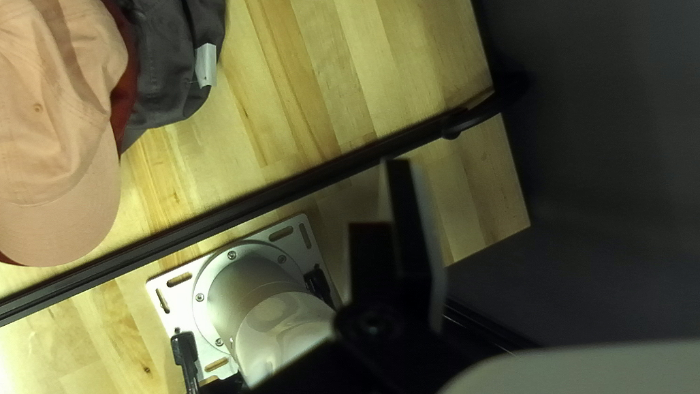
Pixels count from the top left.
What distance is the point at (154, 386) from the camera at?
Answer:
73.7 cm.
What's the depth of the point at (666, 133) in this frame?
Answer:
64.5 cm.
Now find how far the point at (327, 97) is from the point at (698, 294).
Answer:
40.5 cm.
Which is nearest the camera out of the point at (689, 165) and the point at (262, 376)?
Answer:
The point at (262, 376).
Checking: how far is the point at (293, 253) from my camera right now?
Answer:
76.2 cm.
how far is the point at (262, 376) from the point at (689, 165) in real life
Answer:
40.7 cm.
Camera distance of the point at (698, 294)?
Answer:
68.8 cm.
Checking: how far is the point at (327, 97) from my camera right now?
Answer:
75.6 cm.
